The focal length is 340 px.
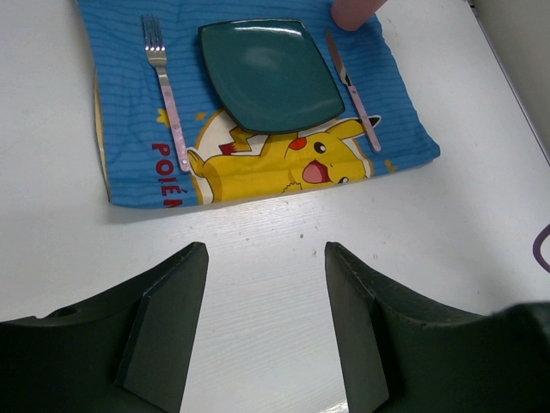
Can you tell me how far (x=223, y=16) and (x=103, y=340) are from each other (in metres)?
0.51

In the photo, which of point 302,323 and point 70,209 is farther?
point 302,323

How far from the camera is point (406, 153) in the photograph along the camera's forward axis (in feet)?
1.71

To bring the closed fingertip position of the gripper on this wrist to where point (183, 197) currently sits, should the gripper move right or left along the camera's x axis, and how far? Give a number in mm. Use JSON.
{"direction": "left", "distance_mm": 96}

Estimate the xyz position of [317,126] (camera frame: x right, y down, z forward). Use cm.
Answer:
(5.7, -12.1, 48.0)

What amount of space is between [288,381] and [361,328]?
318 millimetres

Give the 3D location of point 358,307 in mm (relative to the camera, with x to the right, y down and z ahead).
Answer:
(22, 25, 89)

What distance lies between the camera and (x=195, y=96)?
431mm

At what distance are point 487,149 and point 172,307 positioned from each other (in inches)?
26.35

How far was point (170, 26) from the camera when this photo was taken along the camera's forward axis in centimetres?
44.1

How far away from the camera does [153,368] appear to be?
8.6cm

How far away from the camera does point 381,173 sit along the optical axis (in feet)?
1.60

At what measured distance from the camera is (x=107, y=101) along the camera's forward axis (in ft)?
1.23

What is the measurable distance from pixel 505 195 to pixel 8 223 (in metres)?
0.71

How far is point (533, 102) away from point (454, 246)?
45.7cm

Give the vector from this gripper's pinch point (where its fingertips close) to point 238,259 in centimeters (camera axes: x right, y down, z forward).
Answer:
(-3.9, 3.9, 23.9)

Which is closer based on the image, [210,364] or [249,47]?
[210,364]

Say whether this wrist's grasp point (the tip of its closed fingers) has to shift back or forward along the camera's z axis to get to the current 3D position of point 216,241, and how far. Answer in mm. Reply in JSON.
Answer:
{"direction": "forward", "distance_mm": 237}

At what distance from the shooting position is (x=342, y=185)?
47.0 cm

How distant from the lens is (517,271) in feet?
1.75

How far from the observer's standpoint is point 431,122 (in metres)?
0.58

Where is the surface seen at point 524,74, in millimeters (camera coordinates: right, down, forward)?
(539, -298, 725)

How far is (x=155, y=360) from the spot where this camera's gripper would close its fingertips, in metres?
0.07

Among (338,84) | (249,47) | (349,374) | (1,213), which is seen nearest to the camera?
(349,374)

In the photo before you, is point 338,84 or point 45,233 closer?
point 45,233

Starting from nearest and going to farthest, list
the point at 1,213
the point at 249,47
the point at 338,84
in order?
1. the point at 1,213
2. the point at 249,47
3. the point at 338,84

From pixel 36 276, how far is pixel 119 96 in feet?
0.69
